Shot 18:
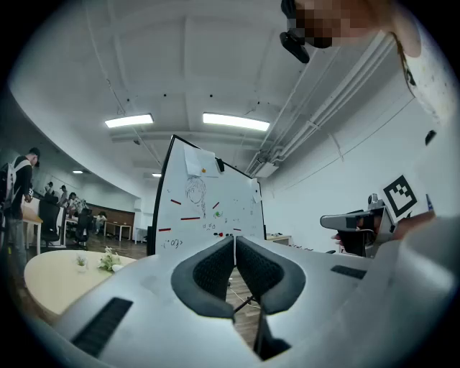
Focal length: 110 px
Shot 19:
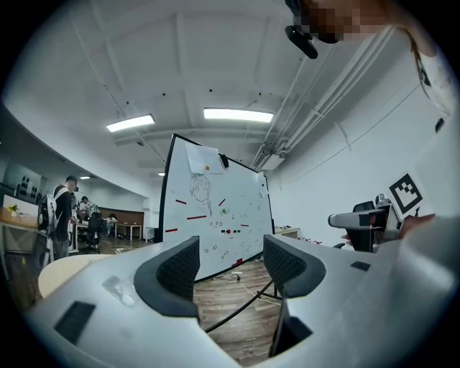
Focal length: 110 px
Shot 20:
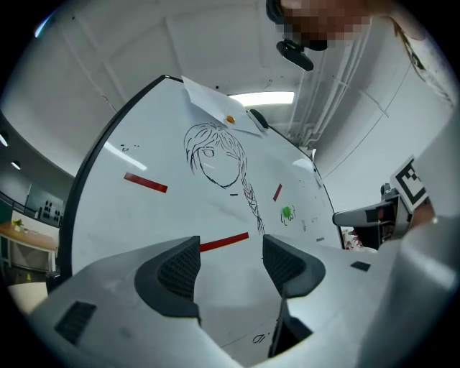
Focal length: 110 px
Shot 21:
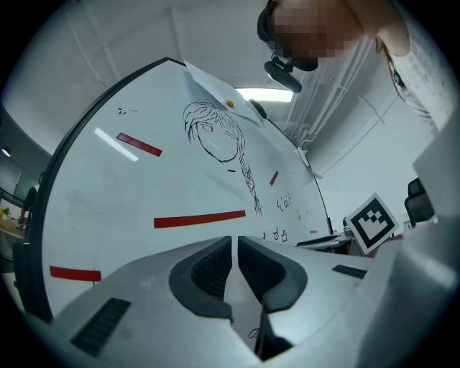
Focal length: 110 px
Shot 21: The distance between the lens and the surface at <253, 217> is 18 cm.
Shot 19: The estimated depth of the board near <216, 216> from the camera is 70 cm.
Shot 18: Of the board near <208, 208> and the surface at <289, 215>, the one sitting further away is the surface at <289, 215>.
